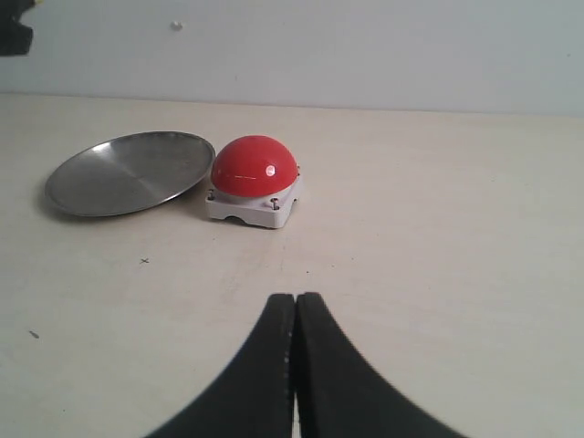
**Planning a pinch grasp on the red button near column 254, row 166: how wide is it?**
around 0.086 meters

